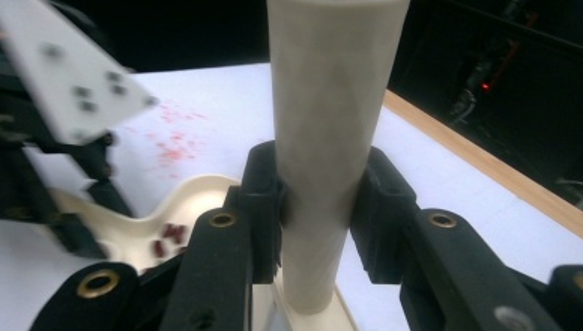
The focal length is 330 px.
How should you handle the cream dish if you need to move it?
Keep it level and move it slowly so the small pieces inside don't spill.

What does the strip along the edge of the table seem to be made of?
Light-coloured wood

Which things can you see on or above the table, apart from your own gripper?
Pale cylinder, cream wavy-edged dish, dark red pieces, another robot arm or gripper

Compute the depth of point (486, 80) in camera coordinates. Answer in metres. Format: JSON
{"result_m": 1.719}

